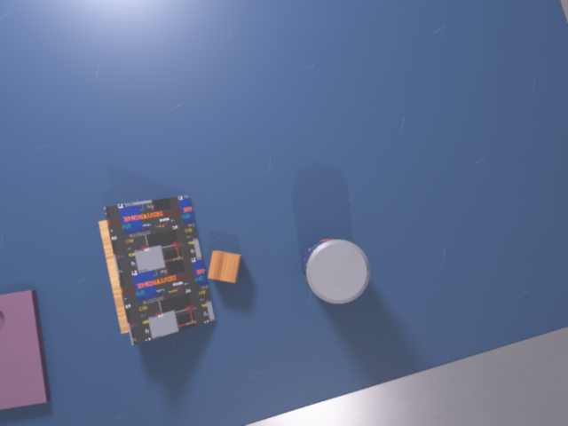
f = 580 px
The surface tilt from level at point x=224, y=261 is 0°.
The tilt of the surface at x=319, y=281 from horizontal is 0°.
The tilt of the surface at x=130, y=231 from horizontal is 38°.
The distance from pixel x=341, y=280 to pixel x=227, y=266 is 15.4 cm.
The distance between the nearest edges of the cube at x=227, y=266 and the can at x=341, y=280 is 7.6 cm.
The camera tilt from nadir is 2°.
